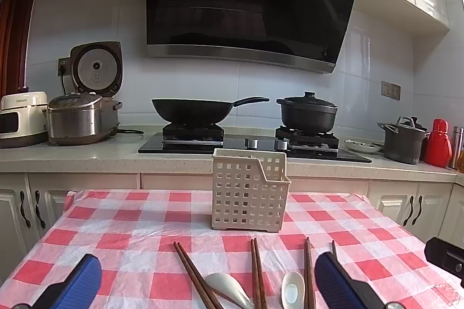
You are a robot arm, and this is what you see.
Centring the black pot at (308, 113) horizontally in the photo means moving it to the left.
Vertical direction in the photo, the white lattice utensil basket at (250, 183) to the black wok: up.
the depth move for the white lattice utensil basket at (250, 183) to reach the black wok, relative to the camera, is farther
